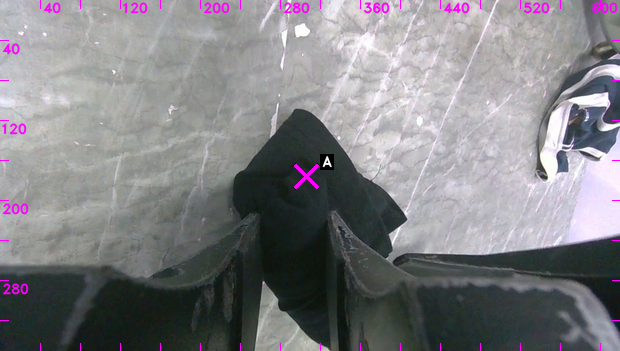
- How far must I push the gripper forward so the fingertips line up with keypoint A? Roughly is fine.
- Roughly 13mm
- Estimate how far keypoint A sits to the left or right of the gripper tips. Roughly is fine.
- 5mm to the right
